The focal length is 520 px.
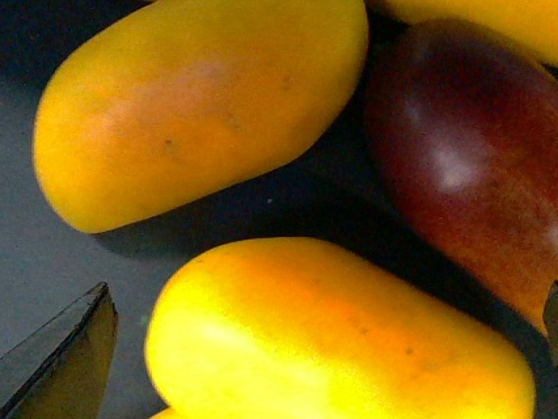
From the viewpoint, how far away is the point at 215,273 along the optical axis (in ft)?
0.478

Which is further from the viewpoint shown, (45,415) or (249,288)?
(249,288)

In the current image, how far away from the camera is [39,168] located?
0.512ft

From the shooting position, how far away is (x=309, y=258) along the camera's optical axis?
0.498 ft

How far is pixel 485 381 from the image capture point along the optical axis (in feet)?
0.461

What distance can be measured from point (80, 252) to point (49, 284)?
0.016 m

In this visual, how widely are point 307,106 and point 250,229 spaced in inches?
2.15

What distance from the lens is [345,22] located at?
0.155 m

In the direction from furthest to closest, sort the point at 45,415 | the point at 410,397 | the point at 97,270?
1. the point at 97,270
2. the point at 410,397
3. the point at 45,415

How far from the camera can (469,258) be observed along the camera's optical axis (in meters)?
0.153

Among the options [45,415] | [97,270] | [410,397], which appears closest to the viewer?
[45,415]

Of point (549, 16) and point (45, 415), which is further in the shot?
point (549, 16)

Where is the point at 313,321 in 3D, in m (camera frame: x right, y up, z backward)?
(0.009, -0.029, -0.139)

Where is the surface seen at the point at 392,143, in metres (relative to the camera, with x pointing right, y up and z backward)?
(0.034, 0.020, -0.155)

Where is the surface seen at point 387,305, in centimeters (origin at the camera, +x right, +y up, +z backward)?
(3.0, -2.7, -14.6)

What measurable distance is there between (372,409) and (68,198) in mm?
104

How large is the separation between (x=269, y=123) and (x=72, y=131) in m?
0.056

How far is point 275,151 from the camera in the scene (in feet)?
0.518

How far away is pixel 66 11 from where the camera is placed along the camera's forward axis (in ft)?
0.662

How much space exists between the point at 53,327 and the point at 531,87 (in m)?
0.135

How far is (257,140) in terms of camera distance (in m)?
0.152

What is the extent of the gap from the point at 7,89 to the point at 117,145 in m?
0.084

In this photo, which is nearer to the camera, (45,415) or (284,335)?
(45,415)
